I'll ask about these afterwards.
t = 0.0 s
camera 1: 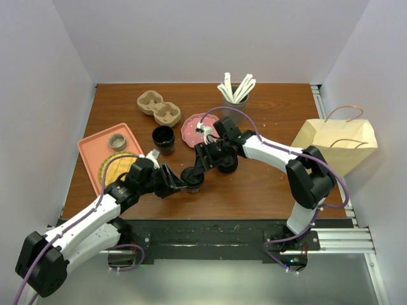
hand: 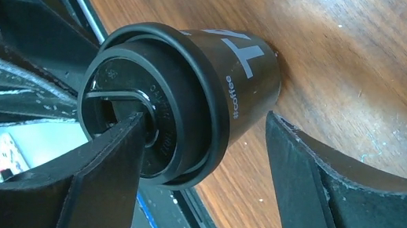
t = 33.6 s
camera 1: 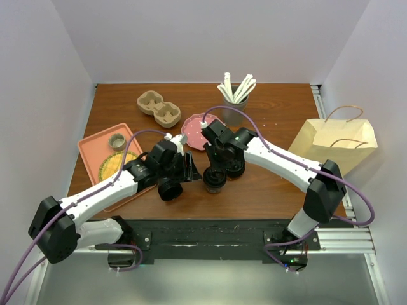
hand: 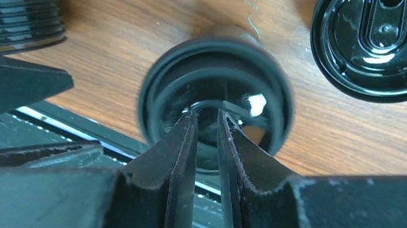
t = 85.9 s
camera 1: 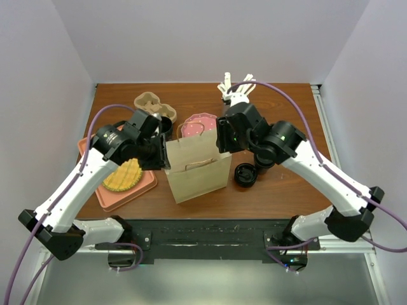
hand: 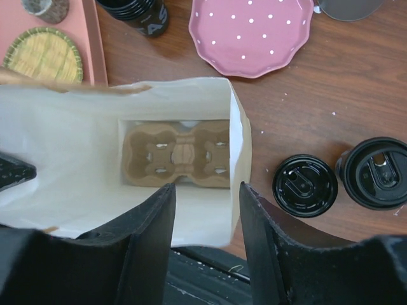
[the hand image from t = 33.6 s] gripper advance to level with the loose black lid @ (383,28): 6.7 cm
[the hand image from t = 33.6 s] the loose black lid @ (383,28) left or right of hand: right
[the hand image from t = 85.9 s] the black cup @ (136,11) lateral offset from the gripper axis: left by 10.1 cm
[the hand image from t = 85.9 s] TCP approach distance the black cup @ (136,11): 30.1 cm
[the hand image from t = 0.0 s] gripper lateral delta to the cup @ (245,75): right by 2.0 cm
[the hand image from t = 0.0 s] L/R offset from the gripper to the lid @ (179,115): left by 1.1 cm
